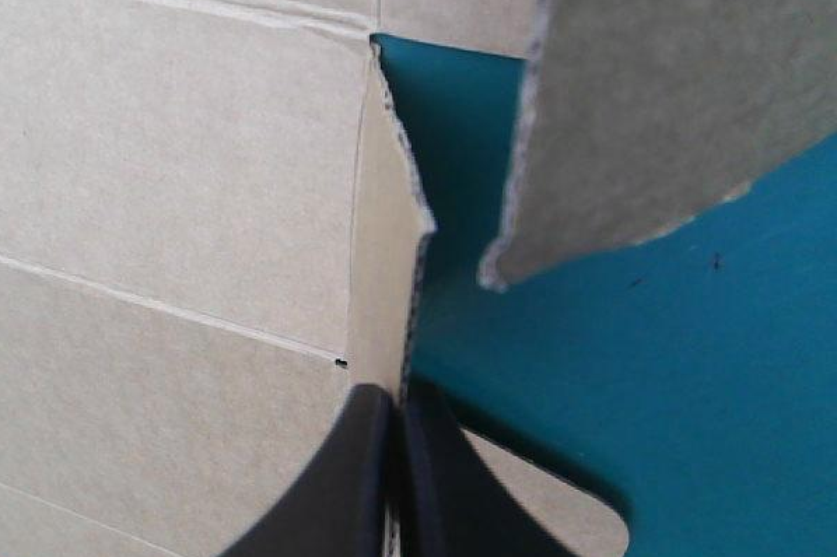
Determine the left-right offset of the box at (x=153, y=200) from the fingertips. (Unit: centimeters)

I'd say 7.5 cm to the left.

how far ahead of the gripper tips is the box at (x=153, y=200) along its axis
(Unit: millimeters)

That'd be 105 mm.

